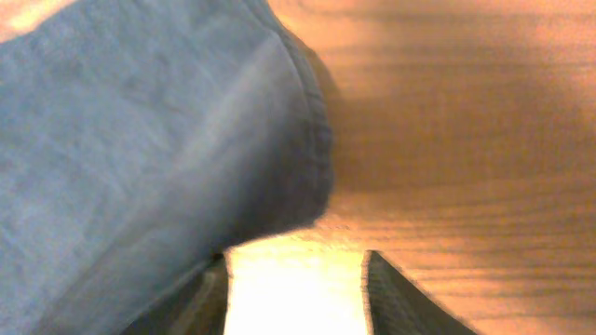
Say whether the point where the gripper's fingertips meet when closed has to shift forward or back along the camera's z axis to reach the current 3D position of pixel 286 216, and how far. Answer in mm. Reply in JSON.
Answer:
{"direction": "forward", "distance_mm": 69}

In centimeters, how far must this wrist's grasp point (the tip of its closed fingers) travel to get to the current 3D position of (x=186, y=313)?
4.1

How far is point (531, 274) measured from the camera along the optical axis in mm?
148

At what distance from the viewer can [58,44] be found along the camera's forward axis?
194 millimetres

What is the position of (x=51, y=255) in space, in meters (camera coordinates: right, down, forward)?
(-0.141, 0.052, 0.173)

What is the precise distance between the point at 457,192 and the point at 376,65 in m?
0.08

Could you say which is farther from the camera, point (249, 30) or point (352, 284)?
point (249, 30)

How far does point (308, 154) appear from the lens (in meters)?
0.17

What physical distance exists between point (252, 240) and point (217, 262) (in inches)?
3.17

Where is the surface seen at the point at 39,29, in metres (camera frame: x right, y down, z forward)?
(-0.168, -0.090, 0.196)

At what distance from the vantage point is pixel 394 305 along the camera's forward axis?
69 millimetres

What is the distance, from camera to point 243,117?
172 millimetres

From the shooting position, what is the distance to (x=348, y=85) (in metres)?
0.17

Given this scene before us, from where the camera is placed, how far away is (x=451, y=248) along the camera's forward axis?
154 millimetres

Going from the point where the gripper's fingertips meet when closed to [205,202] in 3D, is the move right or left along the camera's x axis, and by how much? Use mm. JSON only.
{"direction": "left", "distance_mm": 50}

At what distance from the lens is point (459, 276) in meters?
0.15

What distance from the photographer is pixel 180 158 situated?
173mm

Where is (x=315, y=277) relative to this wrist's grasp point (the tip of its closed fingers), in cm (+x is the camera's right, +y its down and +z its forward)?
(1.1, 2.4, 6.4)

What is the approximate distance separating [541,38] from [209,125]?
0.19 meters

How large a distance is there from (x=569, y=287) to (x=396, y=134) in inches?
4.37

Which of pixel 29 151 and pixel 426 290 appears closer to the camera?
pixel 426 290

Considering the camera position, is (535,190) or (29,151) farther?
(29,151)

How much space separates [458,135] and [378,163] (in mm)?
45

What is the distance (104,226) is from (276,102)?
121 mm

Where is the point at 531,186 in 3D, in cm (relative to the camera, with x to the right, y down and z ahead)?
(12.1, 1.0, 15.4)
